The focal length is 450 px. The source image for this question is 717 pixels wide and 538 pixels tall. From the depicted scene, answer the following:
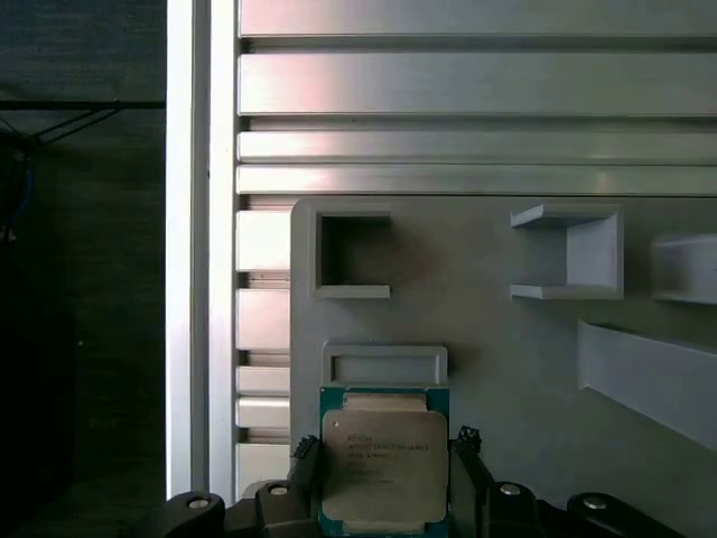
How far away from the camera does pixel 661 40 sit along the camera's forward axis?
219mm

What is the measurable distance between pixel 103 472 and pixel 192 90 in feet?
3.845

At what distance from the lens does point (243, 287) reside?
9.10 inches

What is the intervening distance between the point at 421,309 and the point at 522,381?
61mm

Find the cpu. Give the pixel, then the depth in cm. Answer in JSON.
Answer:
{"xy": [383, 464], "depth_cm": 15.2}

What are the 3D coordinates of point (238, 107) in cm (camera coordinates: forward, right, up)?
(22.7, -6.1, 8.6)

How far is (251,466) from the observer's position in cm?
22.8

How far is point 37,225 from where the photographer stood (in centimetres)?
109.7

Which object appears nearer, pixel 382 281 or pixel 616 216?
pixel 616 216

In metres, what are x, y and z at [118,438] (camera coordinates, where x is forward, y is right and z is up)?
(1.084, -0.589, -0.403)

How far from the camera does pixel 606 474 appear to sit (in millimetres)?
217

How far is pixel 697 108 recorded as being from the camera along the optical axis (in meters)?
0.218

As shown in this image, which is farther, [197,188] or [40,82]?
[40,82]

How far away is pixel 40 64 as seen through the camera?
1.108m

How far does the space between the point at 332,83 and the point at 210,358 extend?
15.4cm

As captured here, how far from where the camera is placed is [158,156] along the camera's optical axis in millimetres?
1082

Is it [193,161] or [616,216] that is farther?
[193,161]

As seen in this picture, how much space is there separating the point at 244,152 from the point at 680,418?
0.215 m
